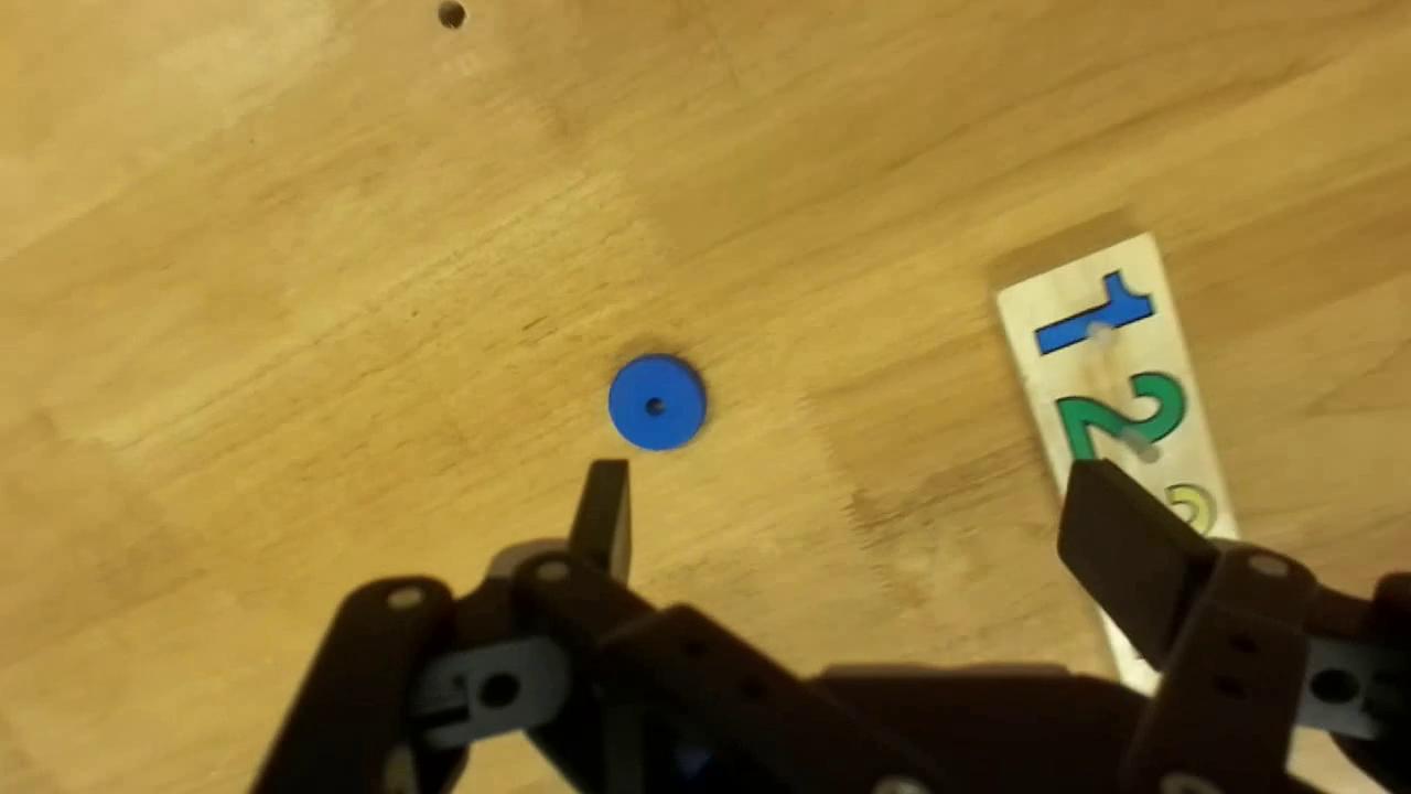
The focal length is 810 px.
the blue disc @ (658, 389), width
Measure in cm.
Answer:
Something like 3.8 cm.
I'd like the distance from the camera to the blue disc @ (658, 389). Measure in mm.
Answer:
Approximately 313 mm.
